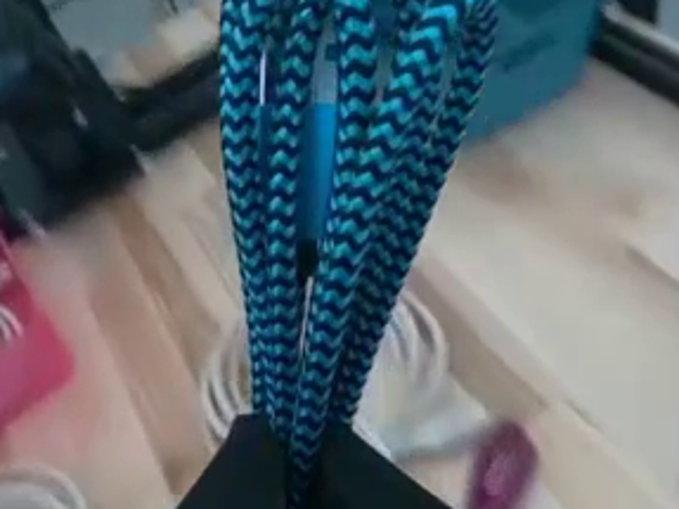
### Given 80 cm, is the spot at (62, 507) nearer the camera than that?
yep

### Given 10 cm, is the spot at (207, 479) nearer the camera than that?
yep

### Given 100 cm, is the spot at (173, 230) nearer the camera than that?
yep

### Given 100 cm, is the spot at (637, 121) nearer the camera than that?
yep

